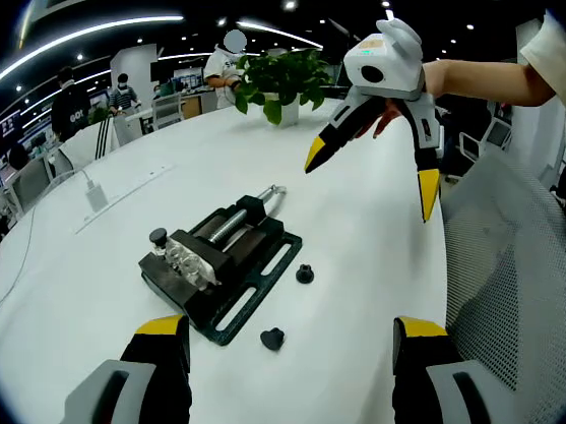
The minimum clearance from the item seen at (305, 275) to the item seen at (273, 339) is 0.059m.
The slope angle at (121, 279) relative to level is 0°.
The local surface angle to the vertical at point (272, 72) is 21°.
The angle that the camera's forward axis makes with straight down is 54°.
